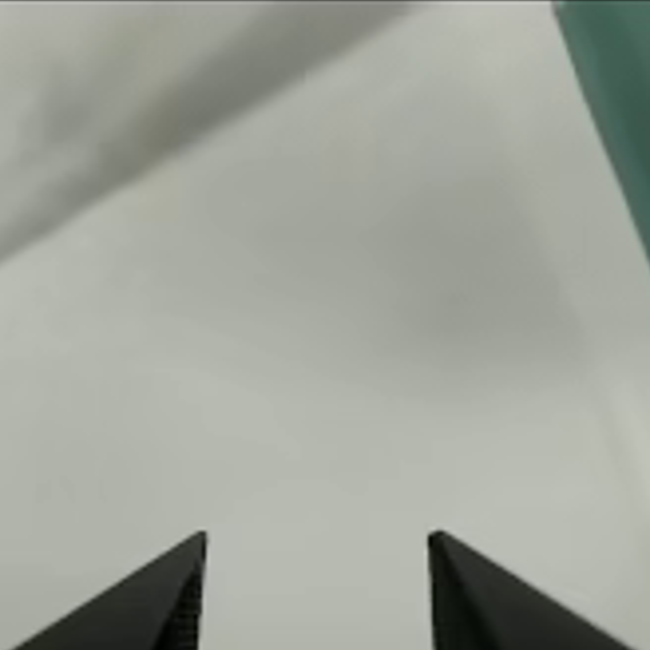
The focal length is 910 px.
Prompt: So how far away from us is pixel (560, 426) in this picture? Reply in plain English.
Response: It's about 219 millimeters away.

Prompt: Please compare pixel (323, 473) and pixel (366, 25) and say which is nearer to the camera. Reply in plain English.
Response: Pixel (366, 25) is the nearer one.

Prompt: Give the range difference of pixel (255, 541) relative to pixel (362, 192). Reply in plain English.
Response: 50 millimeters more distance.

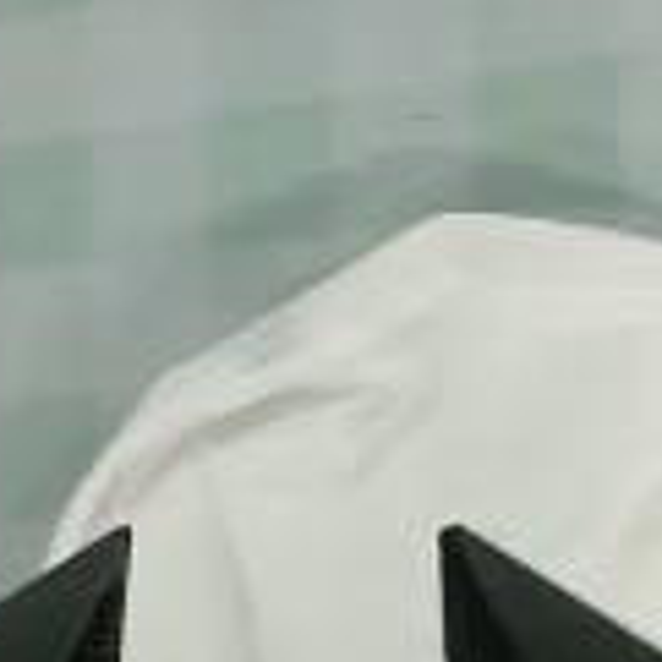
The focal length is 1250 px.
Prompt: So how far away from us is pixel (292, 46) in this picture? Reply in plain English.
Response: It's about 370 millimeters away.

Prompt: Give the range difference of pixel (19, 445) relative to pixel (495, 232). Reply in plain English.
Response: 53 millimeters more distance.

